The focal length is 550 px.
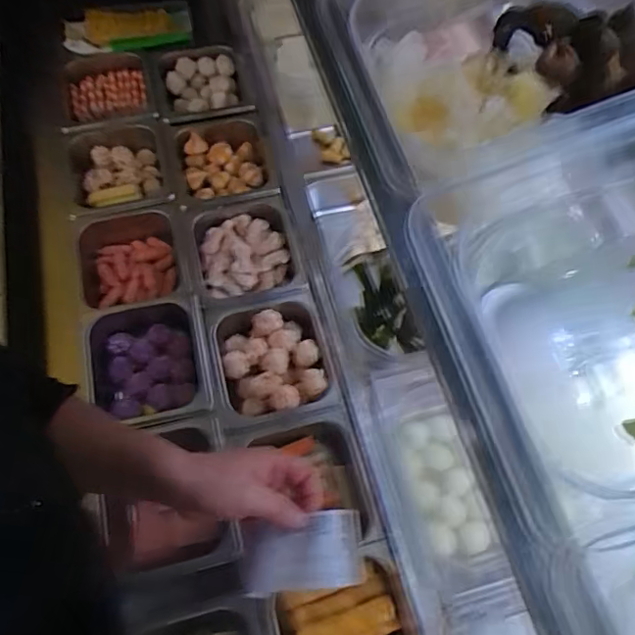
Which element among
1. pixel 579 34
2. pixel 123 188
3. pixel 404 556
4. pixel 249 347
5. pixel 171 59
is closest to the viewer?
pixel 579 34

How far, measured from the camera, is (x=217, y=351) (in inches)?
29.47

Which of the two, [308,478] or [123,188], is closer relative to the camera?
[308,478]

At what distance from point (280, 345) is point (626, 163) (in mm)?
516

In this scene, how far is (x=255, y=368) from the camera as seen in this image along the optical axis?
75.5 centimetres

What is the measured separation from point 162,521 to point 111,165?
576mm

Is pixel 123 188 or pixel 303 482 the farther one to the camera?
pixel 123 188

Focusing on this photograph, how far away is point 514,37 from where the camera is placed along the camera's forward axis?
0.359 metres

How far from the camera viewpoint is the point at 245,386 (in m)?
0.748

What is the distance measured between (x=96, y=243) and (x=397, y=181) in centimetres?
68.4

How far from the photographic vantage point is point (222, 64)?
3.330ft

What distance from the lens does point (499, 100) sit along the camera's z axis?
346 mm

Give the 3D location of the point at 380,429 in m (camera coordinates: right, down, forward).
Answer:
(0.052, 0.093, 0.458)

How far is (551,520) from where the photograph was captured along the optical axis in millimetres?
209

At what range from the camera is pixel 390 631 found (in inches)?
24.19

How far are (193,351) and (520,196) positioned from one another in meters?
0.535

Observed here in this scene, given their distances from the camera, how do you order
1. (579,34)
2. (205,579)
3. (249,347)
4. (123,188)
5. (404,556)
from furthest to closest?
1. (123,188)
2. (249,347)
3. (205,579)
4. (404,556)
5. (579,34)

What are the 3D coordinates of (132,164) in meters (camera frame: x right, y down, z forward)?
(-0.308, -0.256, 0.922)

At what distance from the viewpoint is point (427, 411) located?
53.2cm

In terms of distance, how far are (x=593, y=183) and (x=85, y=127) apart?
0.848 meters

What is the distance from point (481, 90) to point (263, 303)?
47.2 centimetres

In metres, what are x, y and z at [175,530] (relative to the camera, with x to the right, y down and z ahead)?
(-0.169, 0.255, 0.660)

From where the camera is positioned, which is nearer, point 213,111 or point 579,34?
point 579,34
